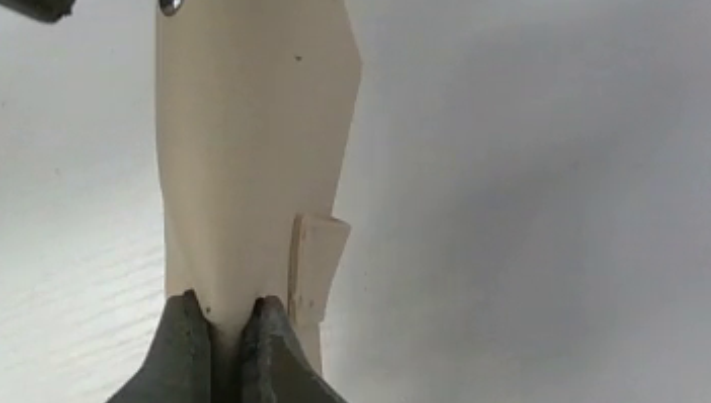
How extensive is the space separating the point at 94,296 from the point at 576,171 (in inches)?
5.43

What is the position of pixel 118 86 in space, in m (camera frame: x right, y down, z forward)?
(-0.073, -0.036, 0.263)

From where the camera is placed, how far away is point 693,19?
0.766ft

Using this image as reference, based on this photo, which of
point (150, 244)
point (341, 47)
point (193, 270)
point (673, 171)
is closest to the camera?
point (193, 270)

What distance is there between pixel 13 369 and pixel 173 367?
168 millimetres

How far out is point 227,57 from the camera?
13.5 cm

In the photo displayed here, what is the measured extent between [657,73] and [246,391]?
0.167 metres

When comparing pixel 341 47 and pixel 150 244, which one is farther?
pixel 150 244

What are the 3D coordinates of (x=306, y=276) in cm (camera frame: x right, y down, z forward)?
(-0.9, 1.3, 15.0)

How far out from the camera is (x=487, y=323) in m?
0.227

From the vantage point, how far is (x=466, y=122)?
9.42 inches

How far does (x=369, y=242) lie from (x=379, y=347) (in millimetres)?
28

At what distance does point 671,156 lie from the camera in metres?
0.227

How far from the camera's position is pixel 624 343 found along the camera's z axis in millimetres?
220

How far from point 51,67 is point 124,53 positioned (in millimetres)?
26

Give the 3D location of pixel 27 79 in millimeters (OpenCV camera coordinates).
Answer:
(-106, -39, 271)

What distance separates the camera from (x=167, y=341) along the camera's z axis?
11.6 centimetres

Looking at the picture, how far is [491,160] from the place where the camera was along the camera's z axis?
0.236 metres

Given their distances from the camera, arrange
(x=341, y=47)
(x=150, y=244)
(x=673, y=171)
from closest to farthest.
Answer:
(x=341, y=47) → (x=673, y=171) → (x=150, y=244)

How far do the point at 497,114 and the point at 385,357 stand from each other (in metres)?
0.070

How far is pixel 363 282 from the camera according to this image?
0.771 feet

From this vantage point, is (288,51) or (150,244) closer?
(288,51)
